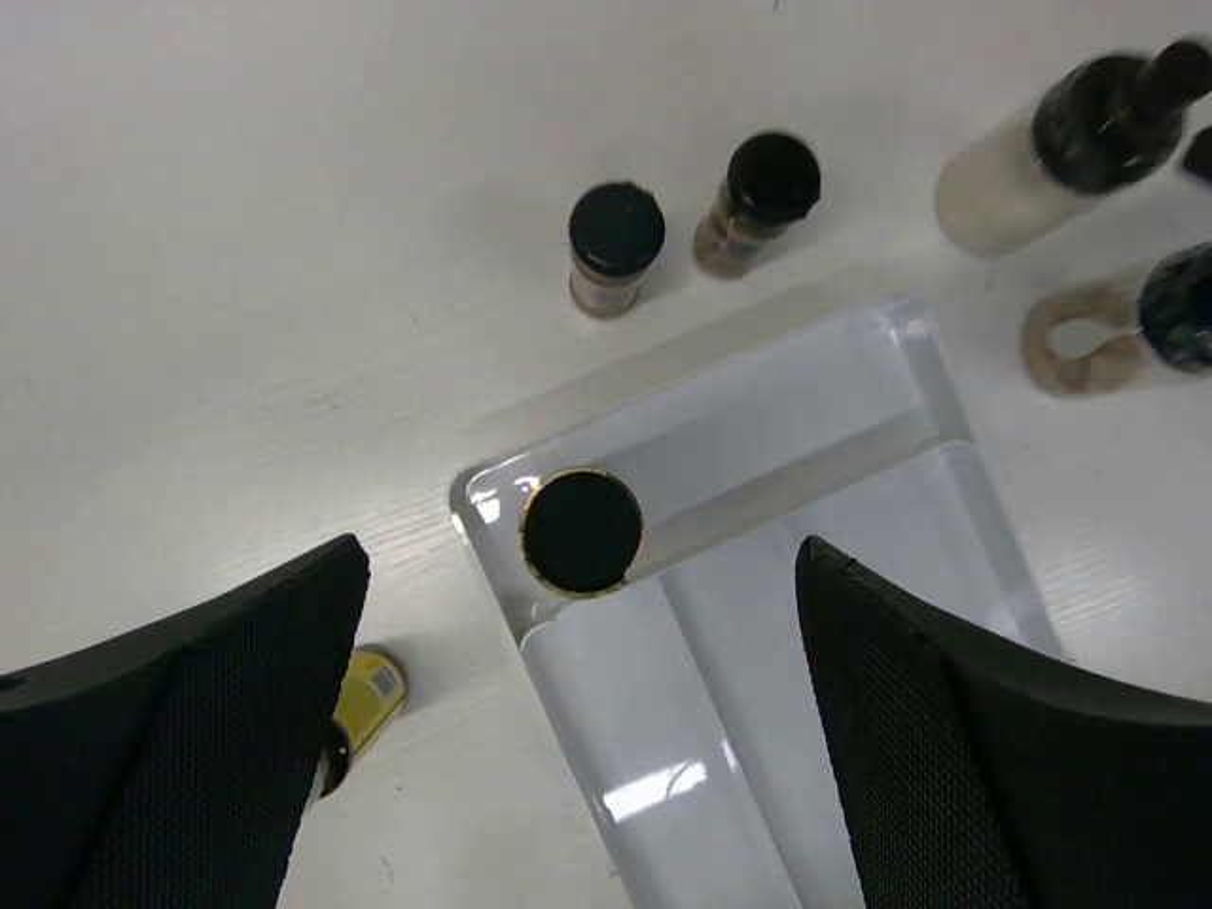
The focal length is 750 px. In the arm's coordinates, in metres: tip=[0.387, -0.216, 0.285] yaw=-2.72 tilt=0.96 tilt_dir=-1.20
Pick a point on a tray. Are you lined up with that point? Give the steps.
Tray: pixel (739, 635)
Going straight down, the gripper lands at: (567, 533)
Gap right in the picture ≈ 0.100 m
Gap up in the picture ≈ -0.059 m
Picture right, in the arm's axes = (cos(yaw), sin(yaw)) = (cos(-2.72), sin(-2.72)) = (-0.912, -0.409)
Picture up, in the arm's axes = (-sin(yaw), cos(yaw)) = (0.409, -0.912)
Move = gap right * picture right + gap up * picture up = 0.100 * (-0.912, -0.409) + (-0.059) * (0.409, -0.912) = (-0.115, 0.013) m
Target = tip + move = (0.387, -0.216) + (-0.115, 0.013) = (0.272, -0.203) m
Distance to move = sqrt((-0.115)^2 + 0.013^2) = 0.116 m
Lined up (within 0.02 m)? 0.116 >= 0.02, so no
